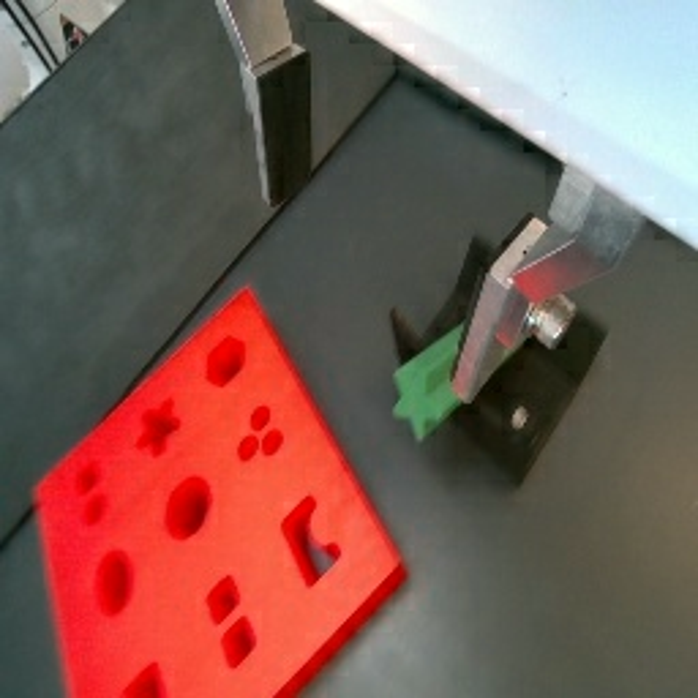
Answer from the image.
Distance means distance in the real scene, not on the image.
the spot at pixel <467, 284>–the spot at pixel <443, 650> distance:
0.22 meters
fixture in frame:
yes
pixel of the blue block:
not visible
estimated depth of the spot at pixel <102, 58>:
0.41 meters
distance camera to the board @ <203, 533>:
0.32 meters
